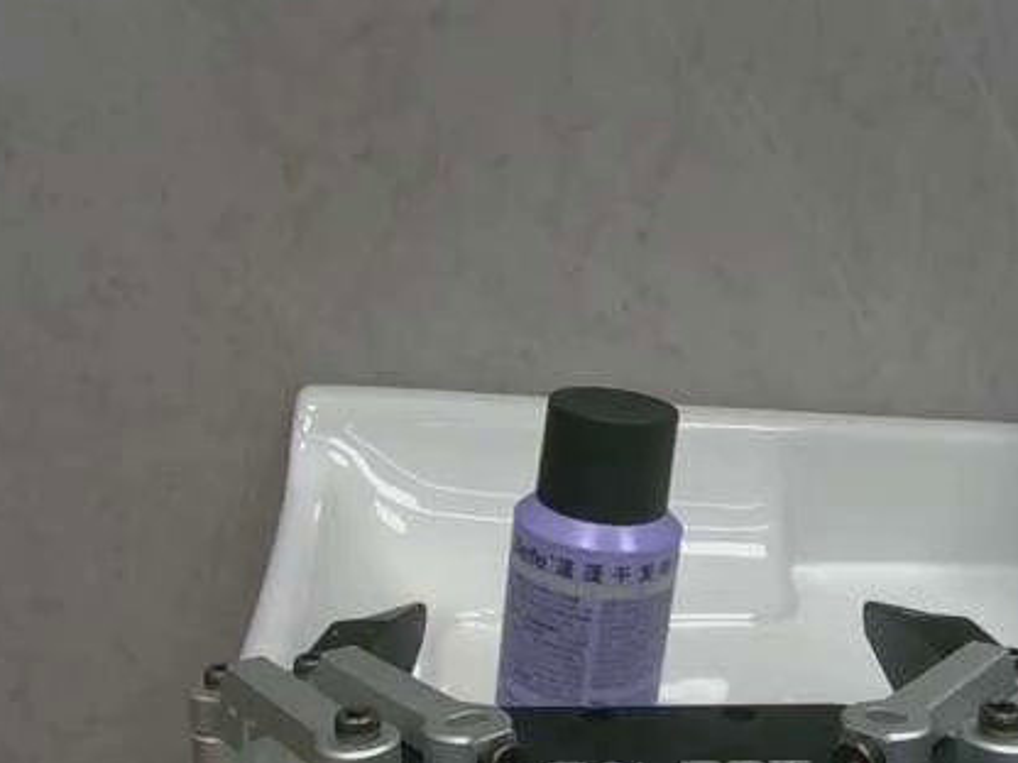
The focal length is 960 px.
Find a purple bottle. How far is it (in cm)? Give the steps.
Pixel: (595, 536)
Opposite edges: (513, 542), (676, 559)
Span in the image = sqrt((676 - 513)^2 + (559 - 542)^2) = 164 px
Physical span: about 4.1 cm
Distance = focal length * physical span / span in the image = 960 * 4.1 / 164 = 24.0 cm
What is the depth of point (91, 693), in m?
0.429
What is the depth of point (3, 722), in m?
0.424
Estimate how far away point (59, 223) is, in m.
0.373
